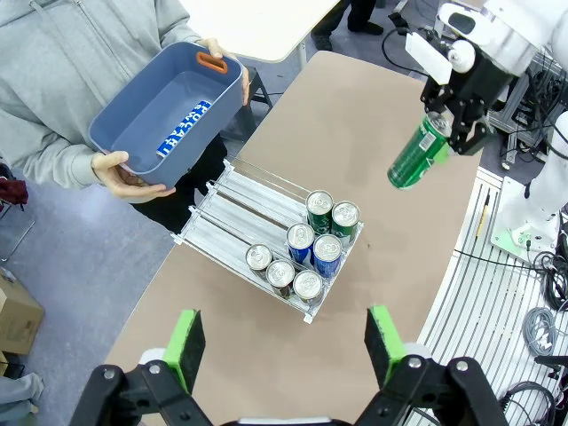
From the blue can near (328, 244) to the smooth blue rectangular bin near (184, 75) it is 486 mm.
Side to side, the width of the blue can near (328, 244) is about 47 mm.
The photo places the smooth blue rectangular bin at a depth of 651 mm.
